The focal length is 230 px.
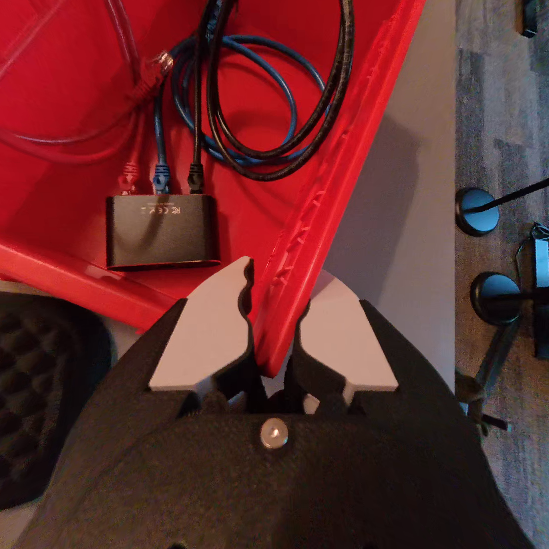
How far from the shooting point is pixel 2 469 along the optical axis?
0.437ft

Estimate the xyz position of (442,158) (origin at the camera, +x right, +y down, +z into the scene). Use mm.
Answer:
(176, -121, 241)

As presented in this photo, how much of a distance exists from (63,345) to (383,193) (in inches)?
11.07

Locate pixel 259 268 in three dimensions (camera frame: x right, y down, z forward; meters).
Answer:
(-0.012, -0.005, 0.187)

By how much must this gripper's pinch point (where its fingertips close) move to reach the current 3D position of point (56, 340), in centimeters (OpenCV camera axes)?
(-13.9, 5.0, 0.3)

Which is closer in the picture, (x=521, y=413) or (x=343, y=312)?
(x=343, y=312)

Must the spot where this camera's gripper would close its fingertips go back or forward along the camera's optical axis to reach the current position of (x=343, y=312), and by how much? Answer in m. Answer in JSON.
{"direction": "back", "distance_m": 0.057}

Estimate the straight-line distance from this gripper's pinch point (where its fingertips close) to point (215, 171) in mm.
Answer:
103

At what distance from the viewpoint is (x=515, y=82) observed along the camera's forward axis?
1.29m

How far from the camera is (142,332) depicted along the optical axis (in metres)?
0.17

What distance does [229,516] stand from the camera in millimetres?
39

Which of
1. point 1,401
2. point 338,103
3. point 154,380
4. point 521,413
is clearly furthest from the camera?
point 521,413

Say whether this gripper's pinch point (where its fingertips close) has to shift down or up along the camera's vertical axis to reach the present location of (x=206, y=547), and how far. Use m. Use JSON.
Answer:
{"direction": "down", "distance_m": 0.051}

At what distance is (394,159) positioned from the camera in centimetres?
23.1

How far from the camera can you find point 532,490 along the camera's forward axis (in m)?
0.96

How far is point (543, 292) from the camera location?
100.7 cm

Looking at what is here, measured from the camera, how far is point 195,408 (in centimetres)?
6.4

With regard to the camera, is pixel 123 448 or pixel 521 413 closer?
pixel 123 448

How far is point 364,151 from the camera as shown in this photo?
10.7 centimetres

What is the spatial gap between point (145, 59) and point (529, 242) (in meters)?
1.70

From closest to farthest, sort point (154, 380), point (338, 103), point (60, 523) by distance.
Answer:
point (60, 523) → point (154, 380) → point (338, 103)

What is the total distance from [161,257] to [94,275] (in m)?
0.04

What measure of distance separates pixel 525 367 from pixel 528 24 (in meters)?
1.93

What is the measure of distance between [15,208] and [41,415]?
0.14 meters

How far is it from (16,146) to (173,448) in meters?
0.17

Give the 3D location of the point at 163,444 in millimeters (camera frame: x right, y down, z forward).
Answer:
(-23, 35, 48)

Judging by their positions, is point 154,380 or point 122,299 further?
point 122,299
